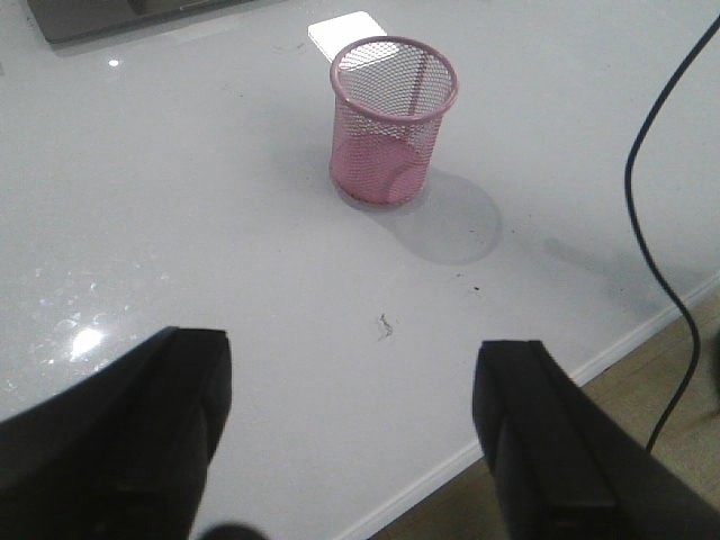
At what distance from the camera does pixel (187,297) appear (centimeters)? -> 38.2 centimeters from the camera.
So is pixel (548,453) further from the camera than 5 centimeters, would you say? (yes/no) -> yes
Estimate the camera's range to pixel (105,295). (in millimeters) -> About 378 millimeters.
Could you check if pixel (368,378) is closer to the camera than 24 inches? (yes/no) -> yes
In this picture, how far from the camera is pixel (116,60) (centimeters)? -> Approximately 51.2 centimeters.
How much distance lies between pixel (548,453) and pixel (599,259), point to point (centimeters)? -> My estimate is 38.7 centimeters.
